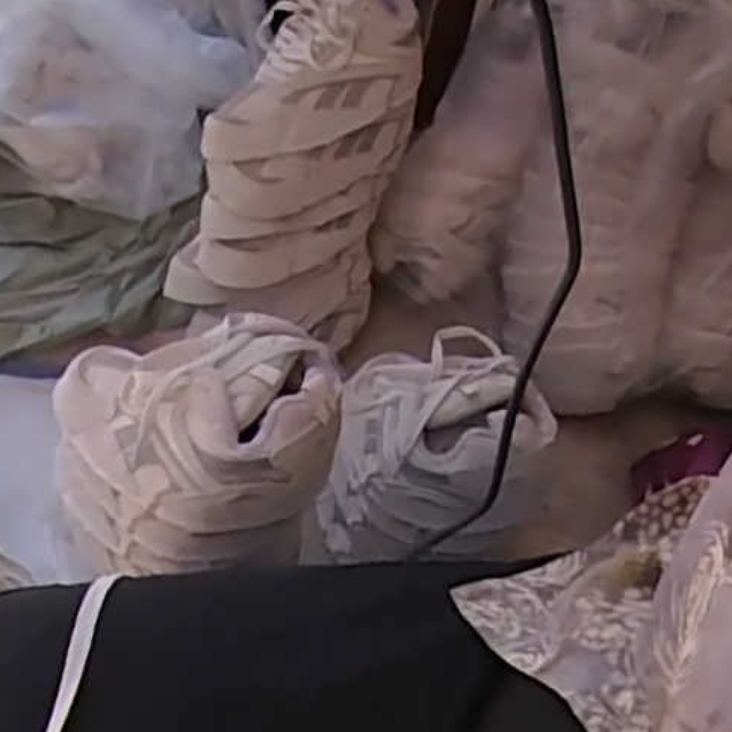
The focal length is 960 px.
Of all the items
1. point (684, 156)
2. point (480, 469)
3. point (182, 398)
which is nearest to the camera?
point (182, 398)

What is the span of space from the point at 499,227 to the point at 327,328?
212 mm

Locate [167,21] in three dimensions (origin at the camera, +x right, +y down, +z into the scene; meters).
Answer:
(-0.232, -0.402, 1.091)

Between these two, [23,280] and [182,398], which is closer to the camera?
[182,398]

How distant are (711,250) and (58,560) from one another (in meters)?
0.690

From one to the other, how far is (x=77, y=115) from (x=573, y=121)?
1.862 feet

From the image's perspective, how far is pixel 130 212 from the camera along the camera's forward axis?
42.42 inches

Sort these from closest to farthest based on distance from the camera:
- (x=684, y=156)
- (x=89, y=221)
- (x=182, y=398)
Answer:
(x=182, y=398)
(x=684, y=156)
(x=89, y=221)

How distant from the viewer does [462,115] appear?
1068mm

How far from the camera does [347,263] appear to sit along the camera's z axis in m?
0.965

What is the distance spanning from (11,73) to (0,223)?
0.175 m

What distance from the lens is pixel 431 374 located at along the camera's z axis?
28.65 inches

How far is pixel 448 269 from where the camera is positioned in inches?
39.89

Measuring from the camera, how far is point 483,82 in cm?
109.6

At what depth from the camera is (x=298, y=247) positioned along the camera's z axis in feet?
2.935

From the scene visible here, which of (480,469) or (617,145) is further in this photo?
(617,145)

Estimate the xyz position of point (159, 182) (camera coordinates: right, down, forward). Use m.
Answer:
(-0.238, -0.212, 1.086)

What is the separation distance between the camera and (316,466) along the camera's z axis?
0.596 m

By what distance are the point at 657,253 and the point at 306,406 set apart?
546mm

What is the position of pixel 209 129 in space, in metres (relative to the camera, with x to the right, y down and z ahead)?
(-0.141, -0.213, 0.848)

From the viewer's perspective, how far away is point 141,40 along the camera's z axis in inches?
43.08

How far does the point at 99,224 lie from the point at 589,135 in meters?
0.546
